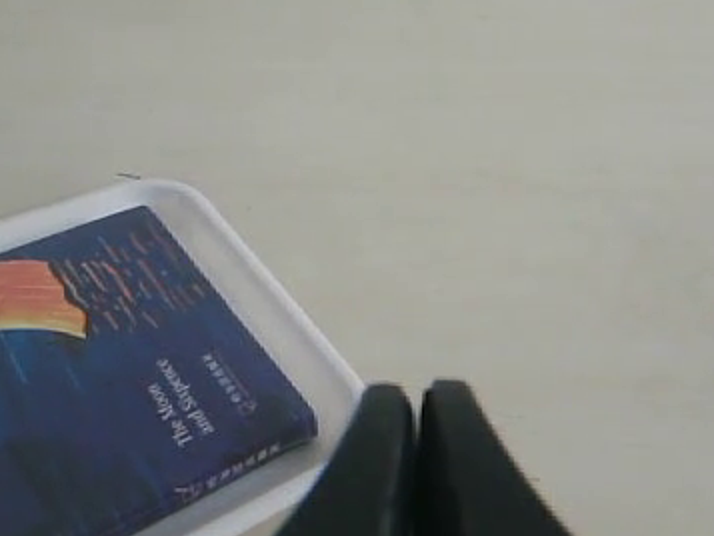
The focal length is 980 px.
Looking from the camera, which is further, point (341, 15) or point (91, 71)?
point (341, 15)

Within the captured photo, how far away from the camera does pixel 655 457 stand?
0.342m

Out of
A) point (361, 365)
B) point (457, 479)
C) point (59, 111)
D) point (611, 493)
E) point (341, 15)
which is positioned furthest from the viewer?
point (341, 15)

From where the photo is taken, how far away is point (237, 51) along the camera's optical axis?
1.919ft

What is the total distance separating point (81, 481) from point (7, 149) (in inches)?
9.12

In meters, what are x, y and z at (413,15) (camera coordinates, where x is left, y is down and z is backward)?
(-0.036, -0.163, -0.624)

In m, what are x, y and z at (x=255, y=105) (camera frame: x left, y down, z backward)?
(0.055, -0.088, -0.534)

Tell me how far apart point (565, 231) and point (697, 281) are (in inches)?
2.44

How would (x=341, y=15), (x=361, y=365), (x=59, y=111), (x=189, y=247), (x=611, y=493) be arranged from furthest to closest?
(x=341, y=15)
(x=59, y=111)
(x=189, y=247)
(x=361, y=365)
(x=611, y=493)

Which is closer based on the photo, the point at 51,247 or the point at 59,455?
the point at 59,455

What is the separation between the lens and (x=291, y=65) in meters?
0.571

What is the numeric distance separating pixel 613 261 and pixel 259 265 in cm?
15.3

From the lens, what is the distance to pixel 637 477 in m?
0.336

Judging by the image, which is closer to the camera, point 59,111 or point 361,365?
point 361,365

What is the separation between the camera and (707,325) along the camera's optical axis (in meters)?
0.393

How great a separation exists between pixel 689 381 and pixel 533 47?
11.07 inches

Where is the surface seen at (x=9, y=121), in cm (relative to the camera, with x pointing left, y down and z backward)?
(18.0, -7.7, -52.4)

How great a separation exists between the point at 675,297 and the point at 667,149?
119mm

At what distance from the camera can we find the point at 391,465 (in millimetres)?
96

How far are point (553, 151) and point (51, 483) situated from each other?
0.288 m

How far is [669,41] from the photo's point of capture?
59.1 centimetres

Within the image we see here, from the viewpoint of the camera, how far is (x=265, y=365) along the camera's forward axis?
363 mm

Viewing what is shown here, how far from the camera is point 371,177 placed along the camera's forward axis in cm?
47.8
